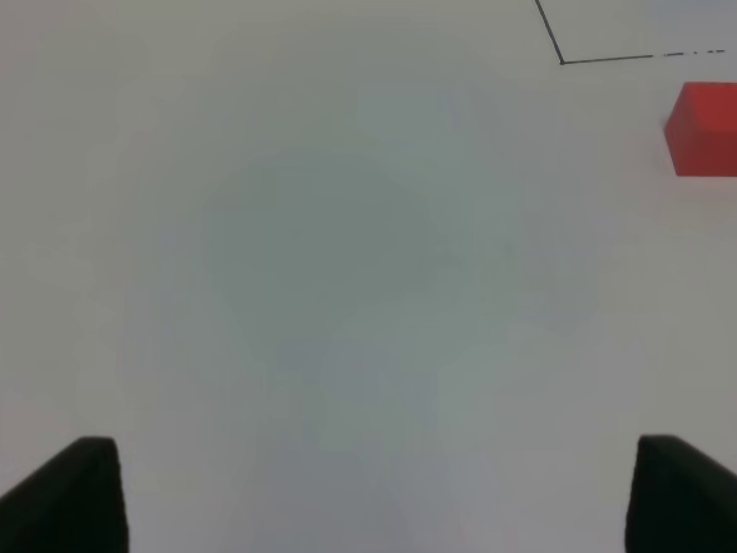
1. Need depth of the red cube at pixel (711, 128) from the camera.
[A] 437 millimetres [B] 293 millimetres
[A]
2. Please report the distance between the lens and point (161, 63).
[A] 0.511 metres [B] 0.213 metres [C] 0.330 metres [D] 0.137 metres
[A]
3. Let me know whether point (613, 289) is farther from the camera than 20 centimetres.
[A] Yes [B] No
[A]
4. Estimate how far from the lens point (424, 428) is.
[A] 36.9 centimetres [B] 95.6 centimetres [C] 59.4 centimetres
[A]
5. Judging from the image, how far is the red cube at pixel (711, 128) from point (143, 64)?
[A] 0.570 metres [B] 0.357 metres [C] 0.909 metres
[B]
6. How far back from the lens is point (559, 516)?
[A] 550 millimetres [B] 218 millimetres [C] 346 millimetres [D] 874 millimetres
[C]
